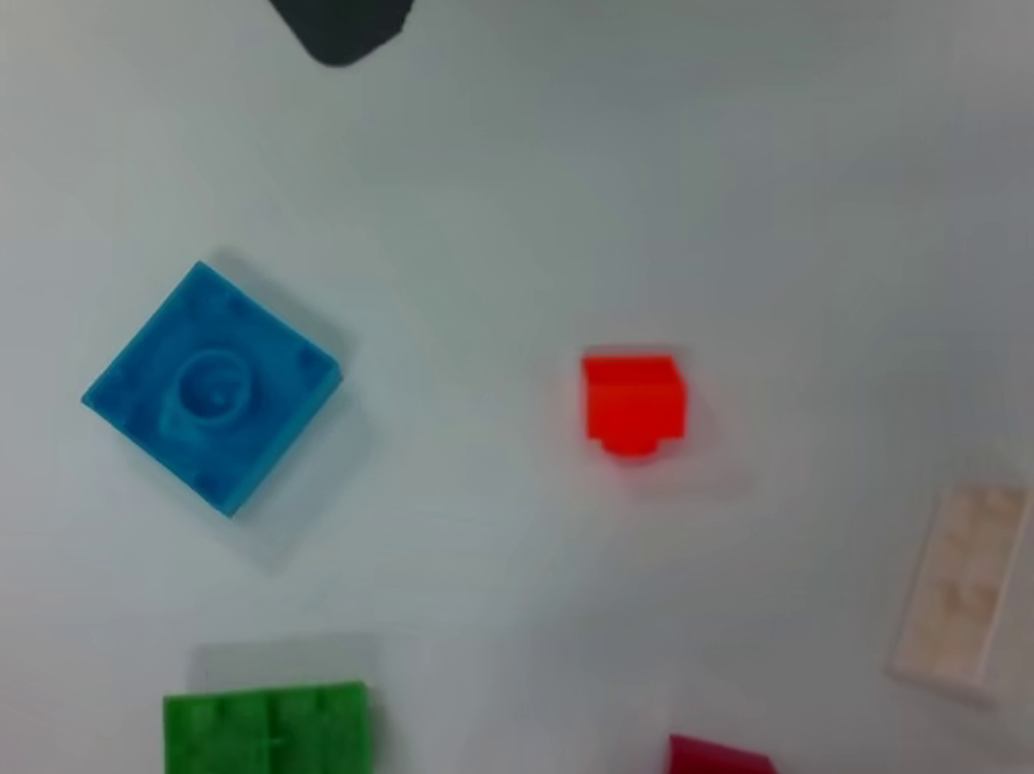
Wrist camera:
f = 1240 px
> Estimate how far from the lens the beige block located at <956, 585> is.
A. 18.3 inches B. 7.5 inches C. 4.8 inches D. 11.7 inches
B
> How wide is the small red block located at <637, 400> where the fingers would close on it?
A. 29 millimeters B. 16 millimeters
B
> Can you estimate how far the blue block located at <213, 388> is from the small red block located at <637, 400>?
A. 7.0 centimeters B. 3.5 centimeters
A
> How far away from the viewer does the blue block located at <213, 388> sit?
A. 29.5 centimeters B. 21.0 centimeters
B
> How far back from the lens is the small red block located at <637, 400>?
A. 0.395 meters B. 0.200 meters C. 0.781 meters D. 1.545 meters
B
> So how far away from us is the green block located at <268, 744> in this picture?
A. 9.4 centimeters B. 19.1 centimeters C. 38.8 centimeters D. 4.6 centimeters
B
